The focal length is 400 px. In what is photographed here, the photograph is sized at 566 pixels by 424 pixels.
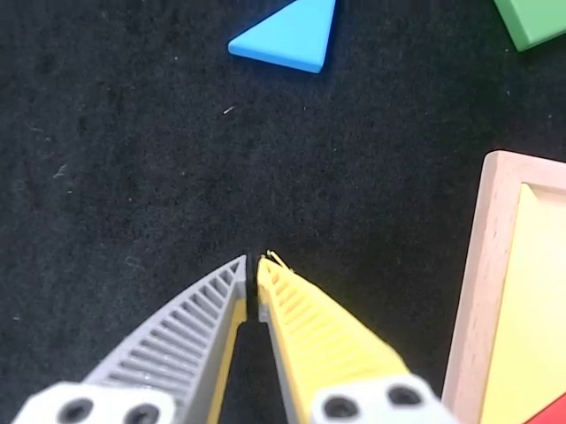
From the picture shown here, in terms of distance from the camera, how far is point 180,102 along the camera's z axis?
14.2 centimetres

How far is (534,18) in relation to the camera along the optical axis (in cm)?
14.7

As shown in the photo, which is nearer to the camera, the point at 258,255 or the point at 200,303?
the point at 200,303

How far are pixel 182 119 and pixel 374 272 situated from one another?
0.087m

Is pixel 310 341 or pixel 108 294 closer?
pixel 310 341

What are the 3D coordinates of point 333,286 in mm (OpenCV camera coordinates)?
(21, 28, 142)

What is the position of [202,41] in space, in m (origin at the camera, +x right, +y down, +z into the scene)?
(-0.025, -0.059, 0.143)

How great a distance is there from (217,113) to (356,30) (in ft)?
0.194

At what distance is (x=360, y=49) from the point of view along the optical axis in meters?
0.147

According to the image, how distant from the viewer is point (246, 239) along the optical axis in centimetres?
14.1

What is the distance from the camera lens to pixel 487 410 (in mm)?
137

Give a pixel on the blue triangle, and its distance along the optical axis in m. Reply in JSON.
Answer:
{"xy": [288, 34], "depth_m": 0.140}

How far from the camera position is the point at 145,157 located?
0.461ft

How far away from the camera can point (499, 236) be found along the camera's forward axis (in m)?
0.139

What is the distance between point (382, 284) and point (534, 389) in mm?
63

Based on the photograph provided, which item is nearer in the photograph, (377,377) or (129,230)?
(377,377)

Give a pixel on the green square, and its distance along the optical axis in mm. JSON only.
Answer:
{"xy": [536, 20], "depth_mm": 146}

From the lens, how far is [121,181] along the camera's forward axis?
14.0cm

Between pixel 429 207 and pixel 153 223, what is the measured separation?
0.322 feet
